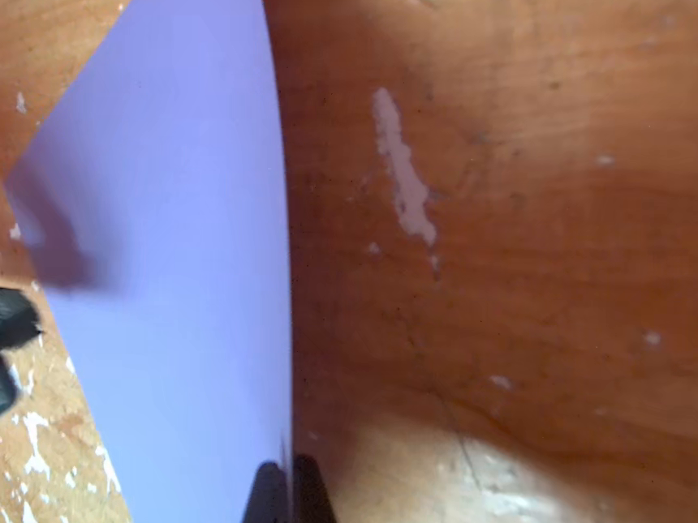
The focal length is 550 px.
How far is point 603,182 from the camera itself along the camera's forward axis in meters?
0.088

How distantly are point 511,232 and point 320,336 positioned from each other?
48mm

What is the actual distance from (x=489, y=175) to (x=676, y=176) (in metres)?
0.026

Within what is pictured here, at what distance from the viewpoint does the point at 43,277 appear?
0.182 meters

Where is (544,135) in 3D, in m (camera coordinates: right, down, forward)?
(0.031, -0.019, 0.090)

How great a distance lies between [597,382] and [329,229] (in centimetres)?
5.3

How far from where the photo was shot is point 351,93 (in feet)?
0.345

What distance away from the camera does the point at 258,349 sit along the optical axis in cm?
13.3

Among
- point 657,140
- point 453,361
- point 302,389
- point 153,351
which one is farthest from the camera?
point 153,351

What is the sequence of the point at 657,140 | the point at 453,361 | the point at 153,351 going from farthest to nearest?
the point at 153,351, the point at 453,361, the point at 657,140

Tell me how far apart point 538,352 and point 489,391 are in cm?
1.2

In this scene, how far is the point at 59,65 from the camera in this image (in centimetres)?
15.2

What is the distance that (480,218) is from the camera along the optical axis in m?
0.099

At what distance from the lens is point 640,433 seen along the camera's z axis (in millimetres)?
95

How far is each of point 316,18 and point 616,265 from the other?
67 millimetres

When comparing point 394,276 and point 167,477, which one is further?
point 167,477

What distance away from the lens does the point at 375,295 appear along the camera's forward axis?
114 millimetres

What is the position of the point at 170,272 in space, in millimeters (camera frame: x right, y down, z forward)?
(-49, 2, 144)

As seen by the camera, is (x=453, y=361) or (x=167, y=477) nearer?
(x=453, y=361)

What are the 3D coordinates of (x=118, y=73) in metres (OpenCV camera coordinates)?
(-0.063, -0.048, 0.137)

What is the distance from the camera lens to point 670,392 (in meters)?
0.091
